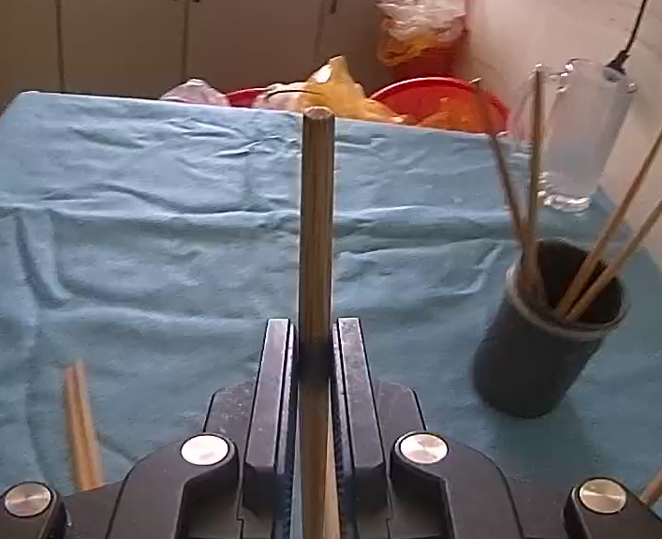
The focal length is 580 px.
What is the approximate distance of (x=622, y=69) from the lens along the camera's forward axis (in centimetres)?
72.9

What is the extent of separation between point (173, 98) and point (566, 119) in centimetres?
66.5

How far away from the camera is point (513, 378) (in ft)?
1.201

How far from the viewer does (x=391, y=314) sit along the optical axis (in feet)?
1.452

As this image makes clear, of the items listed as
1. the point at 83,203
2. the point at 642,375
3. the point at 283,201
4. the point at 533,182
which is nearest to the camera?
the point at 533,182

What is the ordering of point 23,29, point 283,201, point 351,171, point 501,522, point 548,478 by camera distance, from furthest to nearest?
point 23,29 → point 351,171 → point 283,201 → point 548,478 → point 501,522

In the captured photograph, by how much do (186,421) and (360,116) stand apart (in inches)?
28.96

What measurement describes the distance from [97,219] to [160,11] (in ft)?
3.832

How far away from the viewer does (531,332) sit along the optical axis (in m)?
0.338

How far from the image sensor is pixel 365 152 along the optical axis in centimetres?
61.9

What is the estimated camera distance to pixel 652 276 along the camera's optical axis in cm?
53.5

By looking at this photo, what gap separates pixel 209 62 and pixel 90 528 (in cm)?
159.9

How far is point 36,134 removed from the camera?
53.5 cm

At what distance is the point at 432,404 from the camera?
1.266ft

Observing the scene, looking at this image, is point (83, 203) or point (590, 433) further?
point (83, 203)

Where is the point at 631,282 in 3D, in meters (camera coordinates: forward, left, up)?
(0.523, -0.300, -0.022)

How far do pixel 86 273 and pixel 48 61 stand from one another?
52.76 inches

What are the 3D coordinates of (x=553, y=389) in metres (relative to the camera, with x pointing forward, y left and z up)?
(0.365, -0.150, -0.085)

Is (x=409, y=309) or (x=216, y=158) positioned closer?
(x=409, y=309)

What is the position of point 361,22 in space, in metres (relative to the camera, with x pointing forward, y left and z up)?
(1.480, -0.089, 0.673)

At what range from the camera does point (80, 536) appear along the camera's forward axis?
0.068 meters

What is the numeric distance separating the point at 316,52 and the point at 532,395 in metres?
1.360
